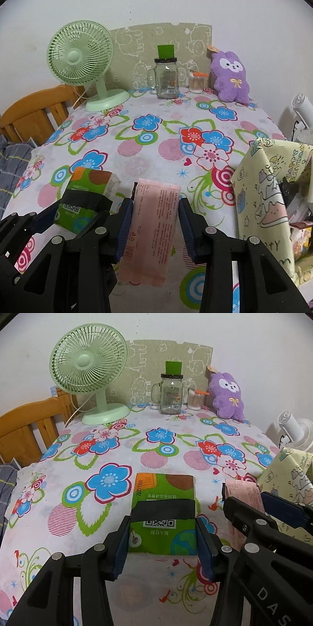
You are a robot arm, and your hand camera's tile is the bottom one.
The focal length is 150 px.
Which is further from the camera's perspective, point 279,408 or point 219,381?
point 279,408

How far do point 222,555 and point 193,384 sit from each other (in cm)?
62.9

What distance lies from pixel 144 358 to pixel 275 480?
569 mm

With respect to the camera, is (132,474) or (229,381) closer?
(132,474)

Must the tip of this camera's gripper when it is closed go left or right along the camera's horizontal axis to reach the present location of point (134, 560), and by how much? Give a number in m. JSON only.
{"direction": "left", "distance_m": 0.031}

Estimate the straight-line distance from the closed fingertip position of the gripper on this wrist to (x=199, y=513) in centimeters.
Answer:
8.9

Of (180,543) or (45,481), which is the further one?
(45,481)

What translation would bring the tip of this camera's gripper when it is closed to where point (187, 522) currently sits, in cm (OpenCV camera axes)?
(1.8, -0.8, -2.7)

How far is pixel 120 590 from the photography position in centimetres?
11.8

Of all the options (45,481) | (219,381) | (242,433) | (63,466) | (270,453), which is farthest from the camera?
(219,381)

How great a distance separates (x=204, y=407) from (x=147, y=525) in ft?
1.96

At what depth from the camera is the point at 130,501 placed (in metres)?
0.21

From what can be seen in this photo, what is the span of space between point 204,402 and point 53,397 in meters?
0.65

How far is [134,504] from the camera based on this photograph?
0.366 feet

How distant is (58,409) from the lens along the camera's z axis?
48.7cm

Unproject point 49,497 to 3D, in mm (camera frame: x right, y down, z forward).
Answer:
(-193, 46, 212)

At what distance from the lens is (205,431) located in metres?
0.39

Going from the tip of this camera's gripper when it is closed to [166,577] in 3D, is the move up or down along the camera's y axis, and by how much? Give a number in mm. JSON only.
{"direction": "down", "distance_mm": 73}

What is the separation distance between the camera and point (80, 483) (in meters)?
0.24

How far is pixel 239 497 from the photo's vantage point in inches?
4.50

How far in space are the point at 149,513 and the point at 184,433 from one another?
0.30 meters

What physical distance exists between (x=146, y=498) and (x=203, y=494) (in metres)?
0.14

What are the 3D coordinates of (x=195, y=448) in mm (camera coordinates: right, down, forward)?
(85, -46, 319)

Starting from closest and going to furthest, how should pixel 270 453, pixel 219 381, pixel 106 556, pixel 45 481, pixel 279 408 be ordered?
1. pixel 106 556
2. pixel 45 481
3. pixel 270 453
4. pixel 219 381
5. pixel 279 408

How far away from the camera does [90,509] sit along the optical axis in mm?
200

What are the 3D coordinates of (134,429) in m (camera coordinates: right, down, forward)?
(-0.059, -0.110, 0.390)

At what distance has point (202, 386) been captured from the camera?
538 mm
